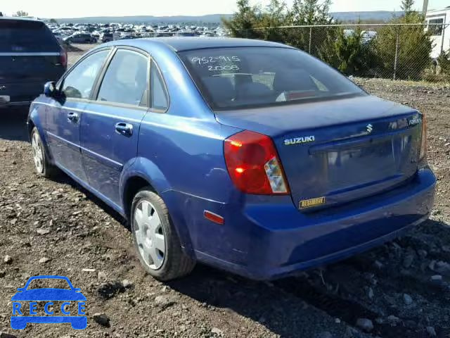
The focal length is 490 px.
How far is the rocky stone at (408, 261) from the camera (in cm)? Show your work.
Edge pixels: (410, 253), (406, 267)
Physical span ≈ 11.2 cm
Span in pixels = √((410 - 406)² + (267 - 253)²) = 15 px
Distance from the camera = focal length × physical span / span in pixels = 490 × 11.2 / 15 = 365.9 cm
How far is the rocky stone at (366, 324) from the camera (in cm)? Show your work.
Edge pixels: (356, 320), (373, 327)
Physical span ≈ 11.1 cm
Span in pixels = √((373 - 356)² + (327 - 320)²) = 18 px
Distance from the camera = focal length × physical span / span in pixels = 490 × 11.1 / 18 = 302.2 cm
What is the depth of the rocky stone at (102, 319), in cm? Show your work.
Edge pixels: (92, 316), (110, 325)
Physical span ≈ 12.2 cm
Span in pixels = √((110 - 92)² + (325 - 316)²) = 20 px
Distance from the camera = focal length × physical span / span in pixels = 490 × 12.2 / 20 = 298.9 cm
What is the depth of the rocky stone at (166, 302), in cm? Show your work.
Edge pixels: (155, 298), (173, 304)
Physical span ≈ 13.2 cm
Span in pixels = √((173 - 155)² + (304 - 298)²) = 19 px
Distance from the camera = focal length × physical span / span in pixels = 490 × 13.2 / 19 = 340.4 cm
